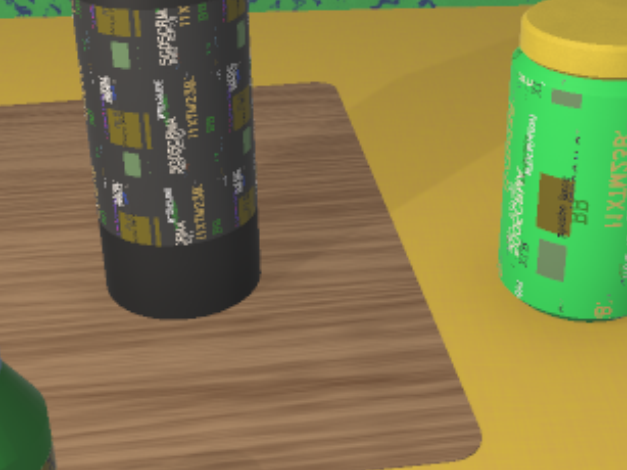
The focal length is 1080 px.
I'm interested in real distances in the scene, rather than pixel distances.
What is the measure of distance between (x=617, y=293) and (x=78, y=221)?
28.1cm

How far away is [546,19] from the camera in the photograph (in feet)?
1.497

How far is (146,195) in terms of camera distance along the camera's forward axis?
47.0cm

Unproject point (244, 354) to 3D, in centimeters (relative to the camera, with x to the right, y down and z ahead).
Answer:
(-3.1, 5.2, 47.9)

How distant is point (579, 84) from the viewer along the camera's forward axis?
438mm

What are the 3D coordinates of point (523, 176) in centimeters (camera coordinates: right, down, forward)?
(9.2, -2.6, 47.4)

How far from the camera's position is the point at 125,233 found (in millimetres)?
485

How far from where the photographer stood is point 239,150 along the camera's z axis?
0.478 metres

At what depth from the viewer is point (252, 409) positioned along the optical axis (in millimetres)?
447

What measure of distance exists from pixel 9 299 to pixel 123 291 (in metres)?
0.060

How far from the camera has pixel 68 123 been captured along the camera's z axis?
0.693 meters

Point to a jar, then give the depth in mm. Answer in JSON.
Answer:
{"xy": [593, 154], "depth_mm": 448}

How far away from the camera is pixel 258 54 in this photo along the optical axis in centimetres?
79.5
